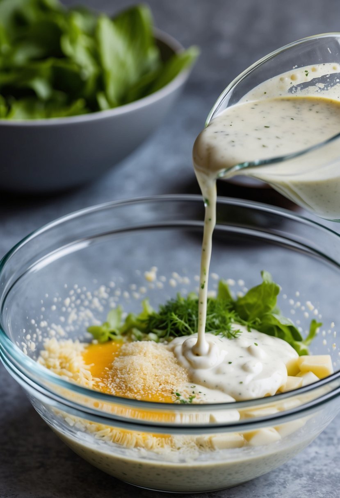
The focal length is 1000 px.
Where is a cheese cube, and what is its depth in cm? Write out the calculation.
Position in the image: (258, 412)
Endpoints: (240, 415), (277, 410)
Size in pixels = sqrt((277 - 240)**2 + (415 - 410)**2) = 37 px
Physical size ~ 1.9 cm
Depth = focal length * physical size / size in pixels = 1000 * 1.9 / 37 = 51.4 cm
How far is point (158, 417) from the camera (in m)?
0.50
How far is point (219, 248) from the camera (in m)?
0.72
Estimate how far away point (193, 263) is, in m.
0.72
